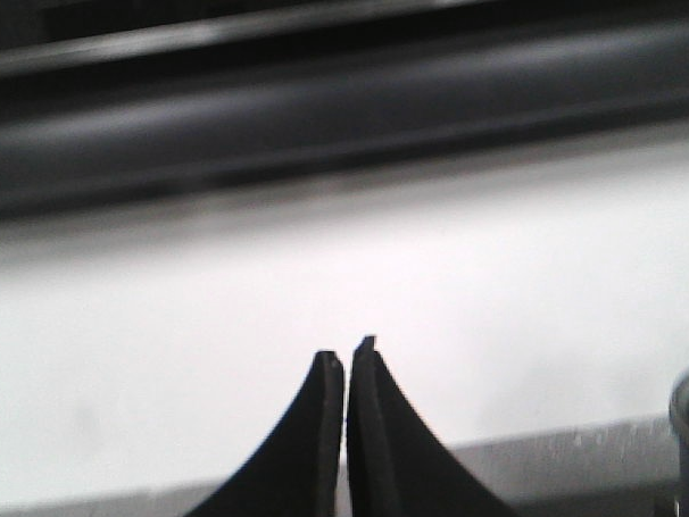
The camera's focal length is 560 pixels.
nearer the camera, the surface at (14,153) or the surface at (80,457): the surface at (14,153)
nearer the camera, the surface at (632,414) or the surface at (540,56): the surface at (540,56)
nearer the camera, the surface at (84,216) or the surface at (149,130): the surface at (149,130)
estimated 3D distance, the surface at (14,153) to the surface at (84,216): 8.5 cm
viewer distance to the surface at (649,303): 53.2 cm
